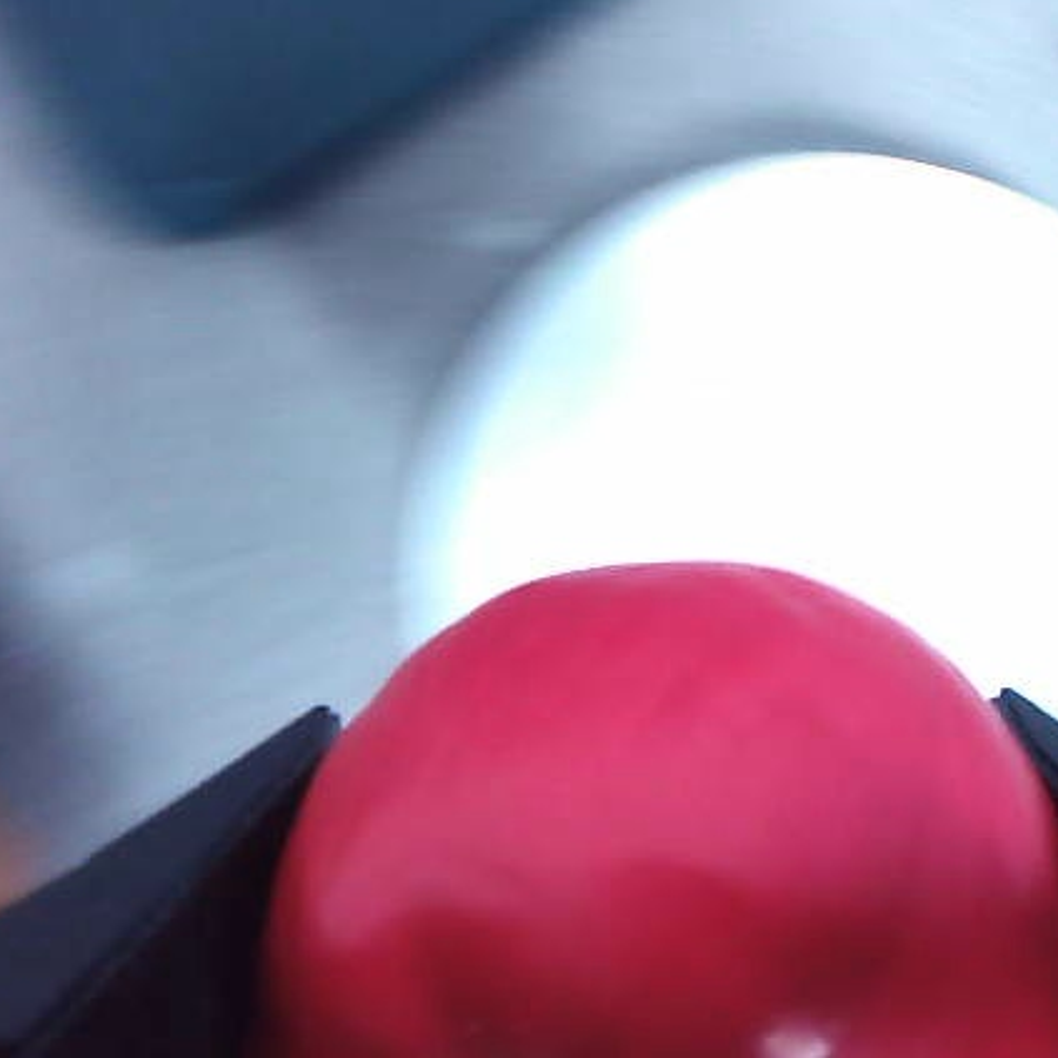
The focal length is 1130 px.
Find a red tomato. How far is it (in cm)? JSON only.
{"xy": [664, 809], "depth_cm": 8.2}
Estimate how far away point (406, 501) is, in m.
0.27
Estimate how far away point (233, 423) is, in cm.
26.9
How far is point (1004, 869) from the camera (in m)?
0.09
